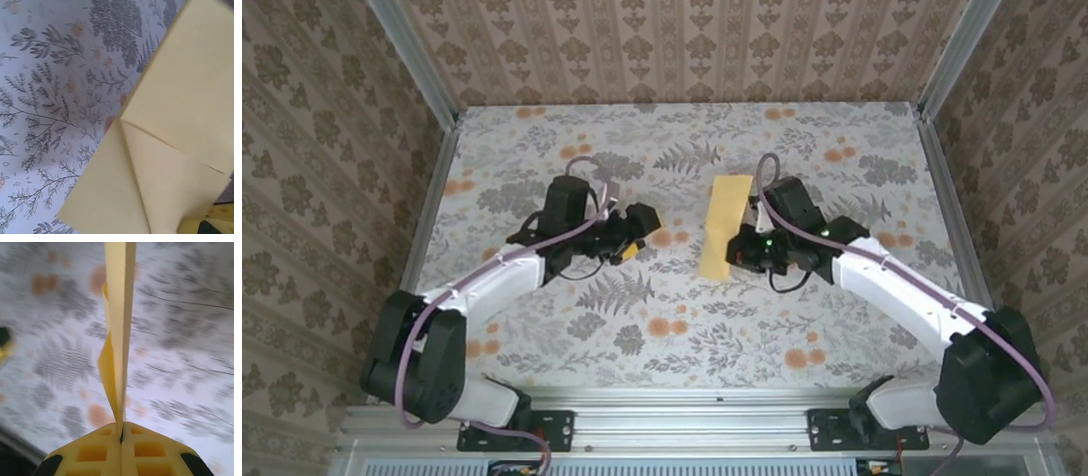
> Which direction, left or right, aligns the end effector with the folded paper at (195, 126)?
Right, as far as I can tell.
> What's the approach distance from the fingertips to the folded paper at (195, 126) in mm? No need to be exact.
Around 111 mm to go.
